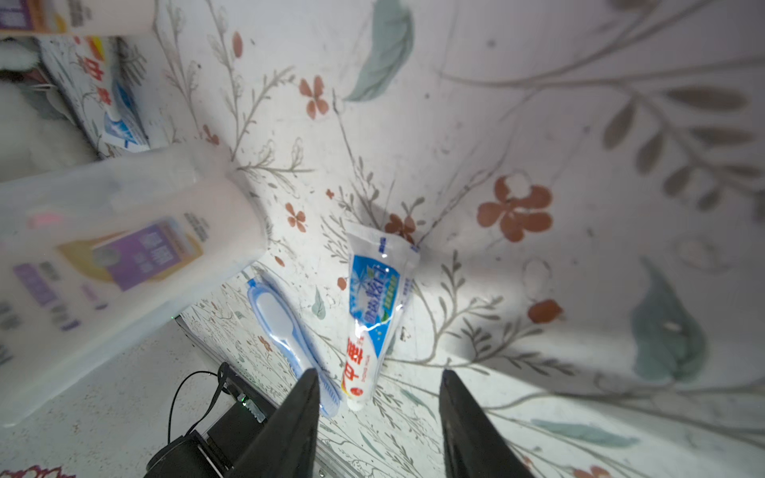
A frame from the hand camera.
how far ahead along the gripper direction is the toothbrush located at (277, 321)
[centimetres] Close to 6.7 cm.
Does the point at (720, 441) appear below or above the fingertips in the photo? In the photo, the point at (720, 441) is below the fingertips.
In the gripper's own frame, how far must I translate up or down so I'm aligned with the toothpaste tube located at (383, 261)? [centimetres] You'd move 3.7 cm up.
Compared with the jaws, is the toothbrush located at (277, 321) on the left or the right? My answer: left.
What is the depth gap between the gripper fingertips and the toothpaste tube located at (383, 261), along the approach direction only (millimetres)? Roughly 20 mm.
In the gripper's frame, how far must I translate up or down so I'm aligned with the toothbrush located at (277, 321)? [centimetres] It's 3.6 cm down in the gripper's frame.
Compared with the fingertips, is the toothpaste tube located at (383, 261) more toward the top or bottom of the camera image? The toothpaste tube located at (383, 261) is closer to the top edge than the fingertips.
